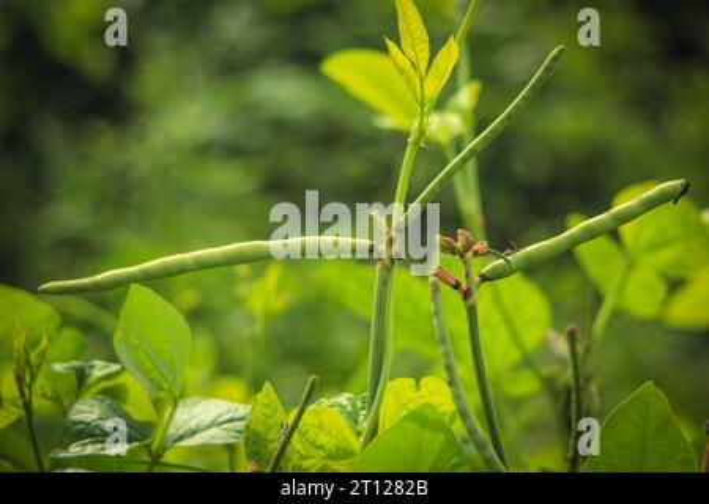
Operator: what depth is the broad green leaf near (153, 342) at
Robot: 15.1in
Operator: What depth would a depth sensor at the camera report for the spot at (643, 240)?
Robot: 19.1in
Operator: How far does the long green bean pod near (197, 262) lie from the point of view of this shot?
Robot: 13.7in
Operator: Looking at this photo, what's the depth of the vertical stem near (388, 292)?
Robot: 13.8in
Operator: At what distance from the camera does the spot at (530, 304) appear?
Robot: 18.4in
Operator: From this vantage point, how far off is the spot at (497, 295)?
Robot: 17.8in
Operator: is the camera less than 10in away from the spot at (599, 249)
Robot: Nope
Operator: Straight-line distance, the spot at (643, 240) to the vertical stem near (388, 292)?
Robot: 6.6in
